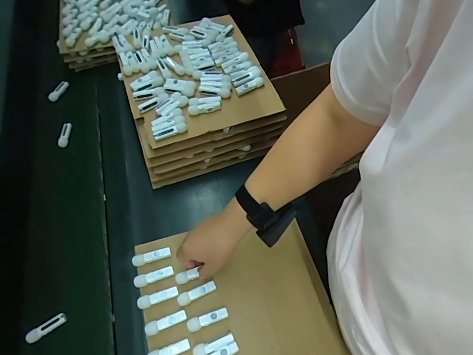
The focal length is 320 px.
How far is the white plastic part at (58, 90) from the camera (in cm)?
82.6
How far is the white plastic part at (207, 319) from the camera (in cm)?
50.1
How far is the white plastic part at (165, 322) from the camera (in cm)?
49.9
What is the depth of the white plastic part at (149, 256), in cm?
55.0
